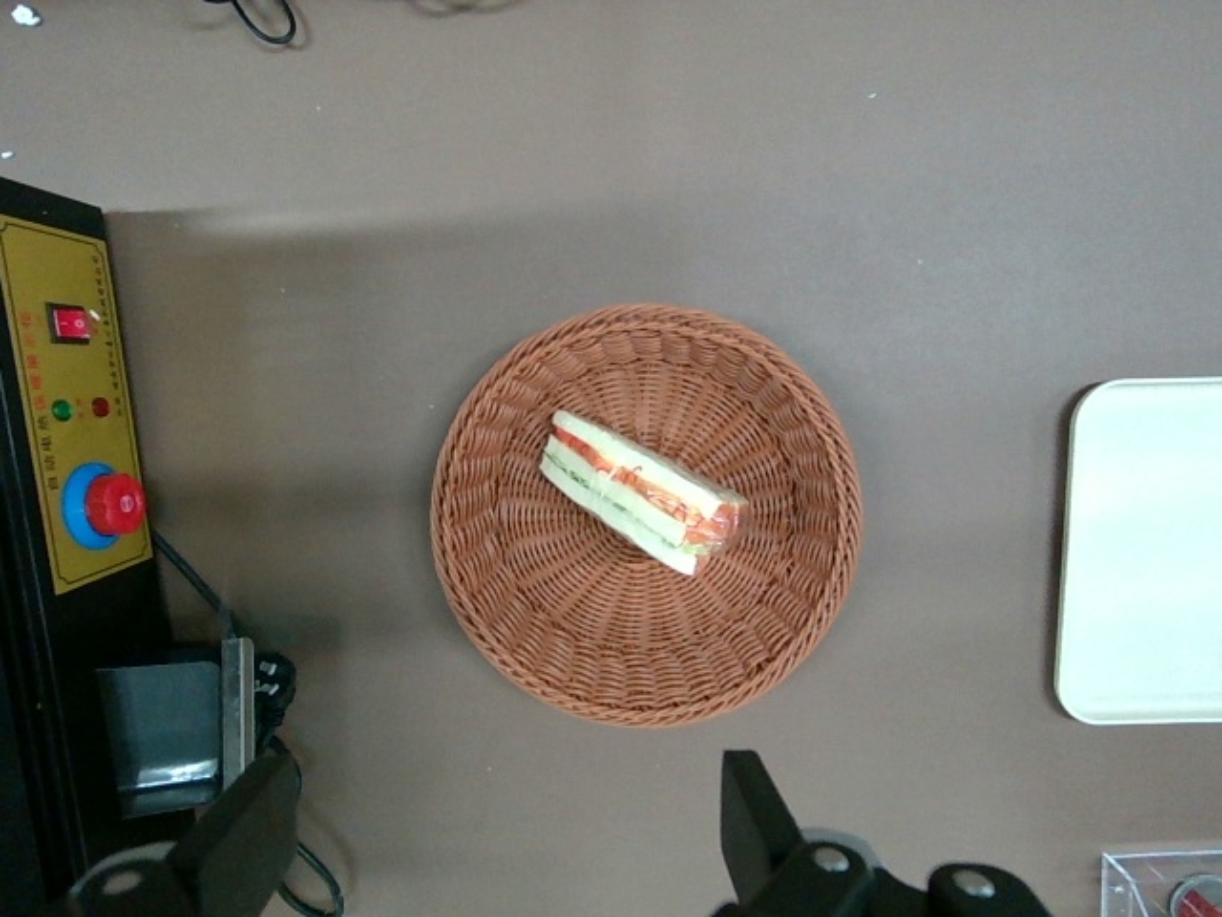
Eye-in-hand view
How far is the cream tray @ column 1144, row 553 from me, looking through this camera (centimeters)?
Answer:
56 cm
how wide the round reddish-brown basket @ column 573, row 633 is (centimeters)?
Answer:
29 cm
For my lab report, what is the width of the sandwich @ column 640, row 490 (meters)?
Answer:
0.05 m
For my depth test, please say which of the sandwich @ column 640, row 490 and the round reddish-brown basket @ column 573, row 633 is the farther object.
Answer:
the round reddish-brown basket
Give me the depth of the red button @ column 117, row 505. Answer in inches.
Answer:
20 in
